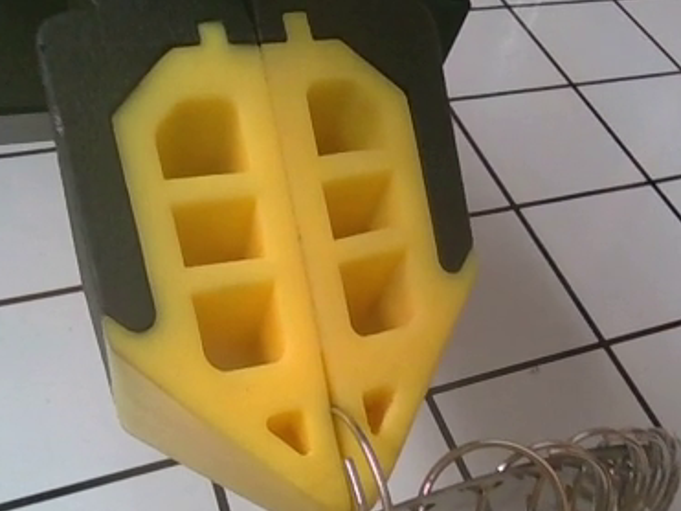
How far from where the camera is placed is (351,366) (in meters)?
0.093

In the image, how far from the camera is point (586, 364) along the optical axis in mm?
345

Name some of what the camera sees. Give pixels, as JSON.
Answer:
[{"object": "keyring", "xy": [362, 462]}]

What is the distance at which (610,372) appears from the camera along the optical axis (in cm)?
34.4

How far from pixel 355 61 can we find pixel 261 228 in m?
0.027

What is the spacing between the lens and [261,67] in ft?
0.316

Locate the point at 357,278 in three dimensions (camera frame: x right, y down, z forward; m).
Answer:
(0.002, 0.003, 0.098)

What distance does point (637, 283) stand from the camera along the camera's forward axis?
386 mm

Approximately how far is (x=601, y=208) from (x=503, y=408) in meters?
0.161

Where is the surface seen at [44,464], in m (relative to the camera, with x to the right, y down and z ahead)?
(-0.116, 0.082, 0.287)

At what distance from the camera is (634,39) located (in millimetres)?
558

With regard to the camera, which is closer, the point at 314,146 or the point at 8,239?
the point at 314,146

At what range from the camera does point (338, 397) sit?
92mm

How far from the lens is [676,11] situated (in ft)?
1.953

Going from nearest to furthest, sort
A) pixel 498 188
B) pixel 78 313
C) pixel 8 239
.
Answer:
pixel 78 313 < pixel 8 239 < pixel 498 188

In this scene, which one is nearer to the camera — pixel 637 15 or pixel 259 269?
pixel 259 269

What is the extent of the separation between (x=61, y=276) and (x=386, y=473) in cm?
29.1

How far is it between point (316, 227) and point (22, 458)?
243 millimetres
